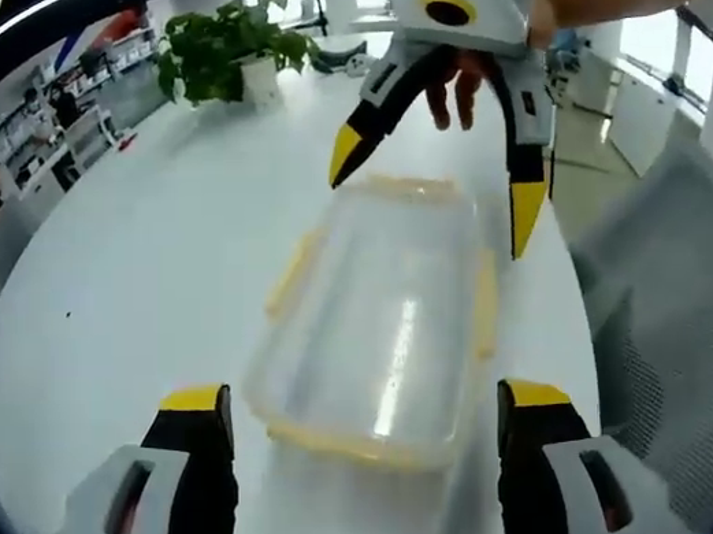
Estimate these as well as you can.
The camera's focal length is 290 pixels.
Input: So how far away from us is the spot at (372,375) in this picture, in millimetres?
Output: 193 mm
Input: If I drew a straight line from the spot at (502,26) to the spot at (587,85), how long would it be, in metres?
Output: 3.611 m
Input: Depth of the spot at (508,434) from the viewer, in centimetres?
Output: 7.2 cm
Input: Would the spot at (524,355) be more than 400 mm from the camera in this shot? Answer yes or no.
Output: No
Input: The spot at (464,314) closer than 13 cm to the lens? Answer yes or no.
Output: No
